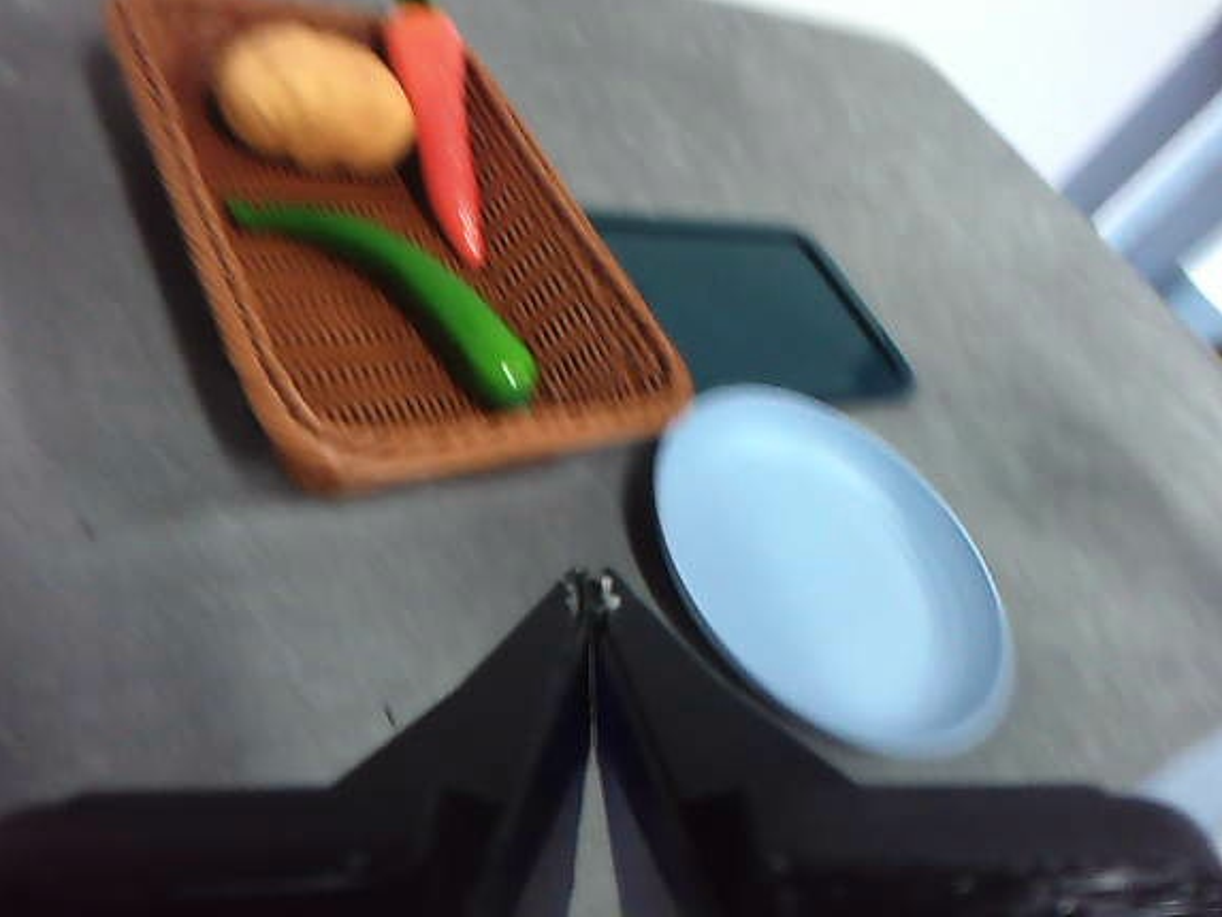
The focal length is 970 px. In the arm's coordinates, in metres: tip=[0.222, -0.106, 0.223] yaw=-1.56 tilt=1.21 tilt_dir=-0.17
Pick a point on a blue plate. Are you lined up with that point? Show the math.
Blue plate: at (832, 576)
Spot straight below the gripper: below the image
Offset right in the image ≈ 0.229 m
Offset up in the image ≈ 0.215 m
Image right, in the arm's axes = (cos(yaw), sin(yaw)) = (cos(-1.56), sin(-1.56)) = (0.011, -1.000)
Image up, in the arm's axes = (-sin(yaw), cos(yaw)) = (1.000, 0.011)
Move = offset right × image right + offset up × image up = 0.229 × (0.011, -1.000) + 0.215 × (1.000, 0.011) = (0.218, -0.227) m
New position = tip + move = (0.222, -0.106) + (0.218, -0.227) = (0.440, -0.333) m
Distance to move = √(0.218² + (-0.227)²) = 0.315 m
Lined up (within 0.02 m)? 0.315 ≥ 0.02, so no
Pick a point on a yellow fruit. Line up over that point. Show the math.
Yellow fruit: at (314, 97)
Spot straight below the gripper: below the image
Offset right in the image ≈ -0.075 m
Offset up in the image ≈ 0.345 m
Image right, in the arm's axes = (cos(yaw), sin(yaw)) = (cos(-1.56), sin(-1.56)) = (0.011, -1.000)
Image up, in the arm's axes = (-sin(yaw), cos(yaw)) = (1.000, 0.011)
Move = offset right × image right + offset up × image up = -0.075 × (0.011, -1.000) + 0.345 × (1.000, 0.011) = (0.344, 0.079) m
New position = tip + move = (0.222, -0.106) + (0.344, 0.079) = (0.566, -0.027) m
Distance to move = √(0.344² + 0.079²) = 0.353 m
Lined up before the move (within 0.02 m)? 0.353 ≥ 0.02, so no
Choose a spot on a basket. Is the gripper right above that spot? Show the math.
Basket: at (352, 453)
Spot straight below the gripper: below the image
Offset right in the image ≈ -0.020 m
Offset up in the image ≈ 0.144 m
Image right, in the arm's axes = (cos(yaw), sin(yaw)) = (cos(-1.56), sin(-1.56)) = (0.011, -1.000)
Image up, in the arm's axes = (-sin(yaw), cos(yaw)) = (1.000, 0.011)
Move = offset right × image right + offset up × image up = -0.020 × (0.011, -1.000) + 0.144 × (1.000, 0.011) = (0.144, 0.022) m
New position = tip + move = (0.222, -0.106) + (0.144, 0.022) = (0.366, -0.084) m
Distance to move = √(0.144² + 0.022²) = 0.146 m
Lined up (within 0.02 m)? 0.146 ≥ 0.02, so no
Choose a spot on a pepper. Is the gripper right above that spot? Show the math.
Pepper: at (451, 308)
Spot straight below the gripper: below the image
Offset right in the image ≈ 0.007 m
Offset up in the image ≈ 0.259 m
Image right, in the arm's axes = (cos(yaw), sin(yaw)) = (cos(-1.56), sin(-1.56)) = (0.011, -1.000)
Image up, in the arm's axes = (-sin(yaw), cos(yaw)) = (1.000, 0.011)
Move = offset right × image right + offset up × image up = 0.007 × (0.011, -1.000) + 0.259 × (1.000, 0.011) = (0.259, -0.004) m
New position = tip + move = (0.222, -0.106) + (0.259, -0.004) = (0.481, -0.110) m
Distance to move = √(0.259² + (-0.004)²) = 0.259 m
Lined up (within 0.02 m)? 0.259 ≥ 0.02, so no
